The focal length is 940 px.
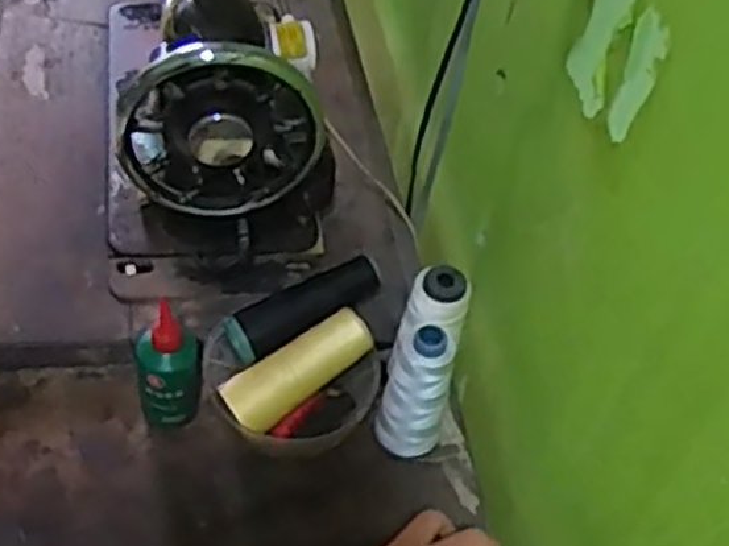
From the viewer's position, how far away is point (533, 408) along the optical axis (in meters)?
0.72

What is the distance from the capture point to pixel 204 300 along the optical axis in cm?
73.0

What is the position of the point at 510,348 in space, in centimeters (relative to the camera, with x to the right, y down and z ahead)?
(11.7, 6.1, 75.7)

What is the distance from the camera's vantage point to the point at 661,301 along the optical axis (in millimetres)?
522

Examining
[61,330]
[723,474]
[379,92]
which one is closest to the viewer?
[723,474]

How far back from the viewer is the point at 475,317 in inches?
31.82

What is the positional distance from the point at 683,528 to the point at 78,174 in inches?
22.11

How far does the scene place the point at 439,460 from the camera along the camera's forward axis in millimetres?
682

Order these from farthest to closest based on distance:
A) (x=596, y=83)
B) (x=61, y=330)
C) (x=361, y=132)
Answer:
1. (x=361, y=132)
2. (x=61, y=330)
3. (x=596, y=83)

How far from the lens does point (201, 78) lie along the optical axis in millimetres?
604

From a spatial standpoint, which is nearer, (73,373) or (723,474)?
(723,474)

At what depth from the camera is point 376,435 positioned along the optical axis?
676 millimetres

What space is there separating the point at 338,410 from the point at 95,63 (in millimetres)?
471

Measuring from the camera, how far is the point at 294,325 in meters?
0.66

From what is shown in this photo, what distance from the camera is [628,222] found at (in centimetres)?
56.2

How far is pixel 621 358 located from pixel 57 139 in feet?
1.75

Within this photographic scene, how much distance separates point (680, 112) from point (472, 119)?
0.30 metres

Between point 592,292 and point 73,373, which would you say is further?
point 73,373

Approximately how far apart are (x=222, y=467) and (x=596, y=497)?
0.25 meters

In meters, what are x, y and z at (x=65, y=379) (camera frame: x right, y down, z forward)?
(-0.226, 0.080, 0.692)

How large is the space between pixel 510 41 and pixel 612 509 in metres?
0.35

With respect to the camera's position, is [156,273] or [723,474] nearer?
[723,474]

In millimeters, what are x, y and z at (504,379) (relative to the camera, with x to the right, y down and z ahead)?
(114, 87, 773)
